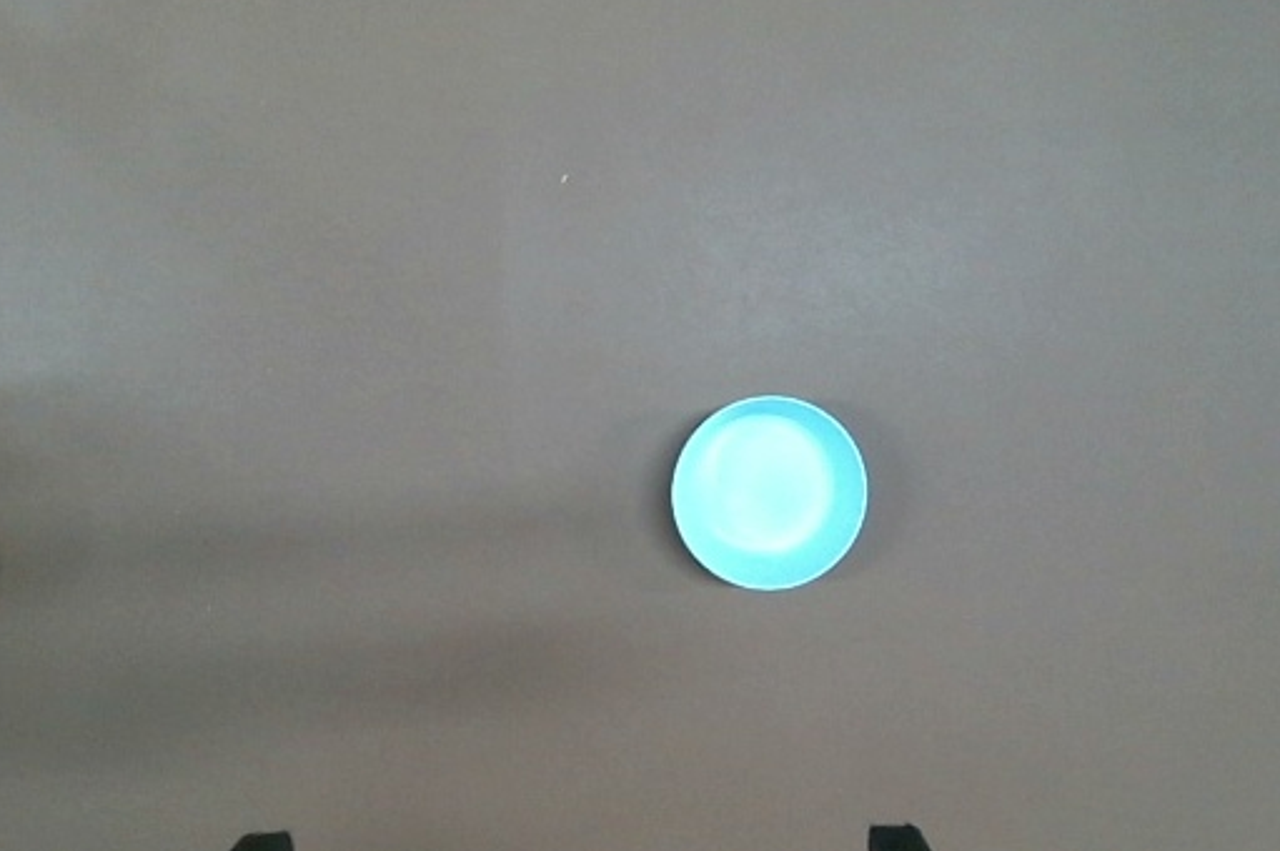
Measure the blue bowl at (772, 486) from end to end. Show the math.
Real size: about 12.3 cm
Opposite edges: (769, 396), (769, 589)
Apparent size = 589 - 396 = 193 px
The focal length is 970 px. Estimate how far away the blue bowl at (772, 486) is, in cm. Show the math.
Distance from the camera = focal length * real size / apparent size = 970 * 12.3 / 193 = 61.8 cm
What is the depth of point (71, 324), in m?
0.636
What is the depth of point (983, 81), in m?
0.606
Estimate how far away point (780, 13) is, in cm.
60.3
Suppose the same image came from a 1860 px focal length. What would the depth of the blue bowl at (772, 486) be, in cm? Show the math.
Distance from the camera = focal length * real size / apparent size = 1860 * 12.3 / 193 = 118.5 cm
